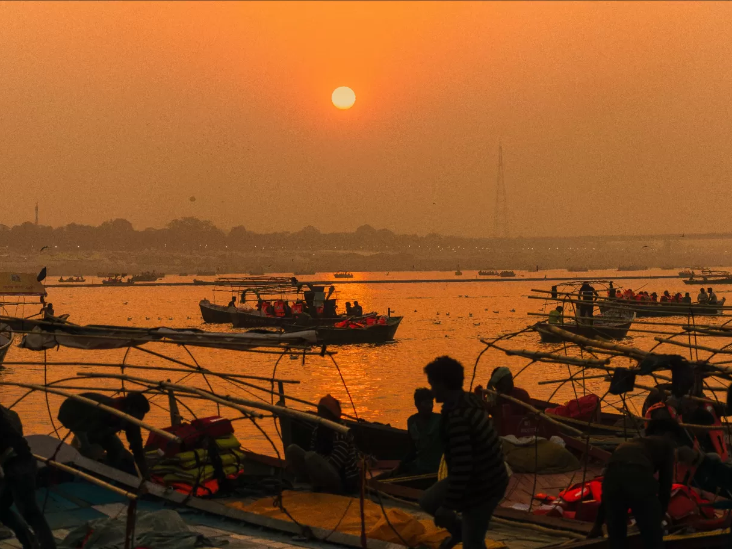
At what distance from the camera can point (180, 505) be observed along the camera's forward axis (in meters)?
9.54

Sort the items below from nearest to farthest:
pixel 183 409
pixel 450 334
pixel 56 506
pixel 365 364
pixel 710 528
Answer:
pixel 710 528 < pixel 56 506 < pixel 183 409 < pixel 365 364 < pixel 450 334

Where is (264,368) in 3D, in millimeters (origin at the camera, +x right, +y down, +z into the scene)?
(-4623, 4268, 41246)

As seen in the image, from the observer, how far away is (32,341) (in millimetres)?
11421

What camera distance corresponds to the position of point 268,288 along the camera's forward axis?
50672 millimetres

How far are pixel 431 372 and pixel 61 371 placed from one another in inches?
1524

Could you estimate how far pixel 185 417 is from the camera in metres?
26.2

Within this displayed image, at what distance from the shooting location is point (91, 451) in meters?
10.0

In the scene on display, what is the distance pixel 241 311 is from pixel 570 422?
1584 inches

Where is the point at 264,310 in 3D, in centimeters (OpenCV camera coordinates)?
(-566, 204, 5051)

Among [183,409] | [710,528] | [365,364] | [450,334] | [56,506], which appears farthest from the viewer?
[450,334]

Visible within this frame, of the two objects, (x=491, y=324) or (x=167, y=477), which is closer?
(x=167, y=477)

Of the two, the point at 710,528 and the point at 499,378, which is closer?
the point at 710,528

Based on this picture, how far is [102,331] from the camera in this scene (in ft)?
34.7

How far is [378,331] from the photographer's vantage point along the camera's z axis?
44.1m

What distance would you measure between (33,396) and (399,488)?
74.5 feet

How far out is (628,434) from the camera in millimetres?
13546

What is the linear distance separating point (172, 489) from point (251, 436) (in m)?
10.6

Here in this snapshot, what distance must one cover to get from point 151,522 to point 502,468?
3.89 meters

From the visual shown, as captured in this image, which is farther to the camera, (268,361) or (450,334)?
(450,334)

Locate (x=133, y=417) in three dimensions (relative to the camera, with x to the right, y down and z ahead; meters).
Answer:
(-2.29, 1.41, 8.90)

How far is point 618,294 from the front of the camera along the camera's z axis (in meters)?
51.3

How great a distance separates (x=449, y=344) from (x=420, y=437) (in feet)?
146
